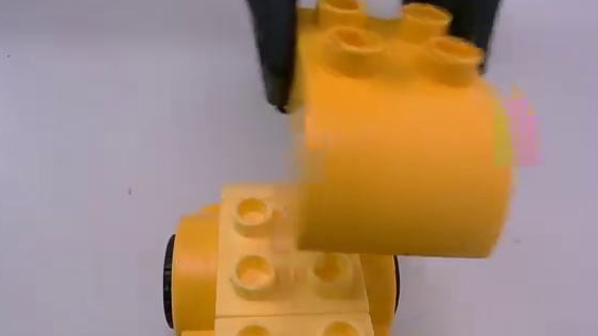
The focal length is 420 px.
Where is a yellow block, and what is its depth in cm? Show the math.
Pixel: (402, 177)
Endpoints: (300, 132), (494, 130)
Apparent span = √((494 − 300)² + (132 − 130)²) = 194 px
True span ≈ 2.9 cm
Distance from the camera = focal length × true span / apparent span = 420 × 2.9 / 194 = 6.3 cm
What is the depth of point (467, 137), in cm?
6.1
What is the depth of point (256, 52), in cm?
22.9
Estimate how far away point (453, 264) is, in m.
0.149
